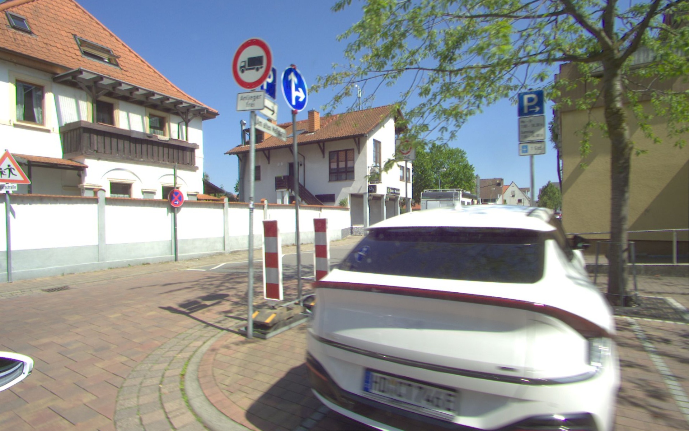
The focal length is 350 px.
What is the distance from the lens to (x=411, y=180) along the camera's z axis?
32976mm

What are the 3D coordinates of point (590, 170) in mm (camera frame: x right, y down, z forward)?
(7298, -1463, 10484)

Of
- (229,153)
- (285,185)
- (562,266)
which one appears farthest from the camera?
(229,153)

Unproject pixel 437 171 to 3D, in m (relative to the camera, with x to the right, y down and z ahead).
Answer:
(14.78, -7.82, 56.25)

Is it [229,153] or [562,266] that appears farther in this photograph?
[229,153]

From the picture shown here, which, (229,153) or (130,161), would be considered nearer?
(130,161)

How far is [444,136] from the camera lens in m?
6.47

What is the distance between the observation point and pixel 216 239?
45.3 feet

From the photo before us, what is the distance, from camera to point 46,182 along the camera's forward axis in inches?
492

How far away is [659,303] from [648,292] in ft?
2.70

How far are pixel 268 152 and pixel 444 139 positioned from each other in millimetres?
25104

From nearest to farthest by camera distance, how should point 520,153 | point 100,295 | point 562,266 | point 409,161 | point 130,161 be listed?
point 562,266 → point 520,153 → point 100,295 → point 409,161 → point 130,161

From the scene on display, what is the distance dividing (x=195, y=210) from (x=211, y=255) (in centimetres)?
177

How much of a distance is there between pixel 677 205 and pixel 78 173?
19.4m

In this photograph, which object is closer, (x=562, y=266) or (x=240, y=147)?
(x=562, y=266)

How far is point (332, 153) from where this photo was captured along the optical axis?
26720 millimetres

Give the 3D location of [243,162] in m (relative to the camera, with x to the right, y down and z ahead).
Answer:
(-8.91, -4.99, 30.89)

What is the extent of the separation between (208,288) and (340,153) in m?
20.5

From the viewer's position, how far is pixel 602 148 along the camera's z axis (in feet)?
33.9

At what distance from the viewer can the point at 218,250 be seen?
45.5ft

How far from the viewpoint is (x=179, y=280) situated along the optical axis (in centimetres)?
862

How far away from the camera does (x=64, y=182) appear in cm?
1297

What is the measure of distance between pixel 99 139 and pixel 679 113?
16.8 m
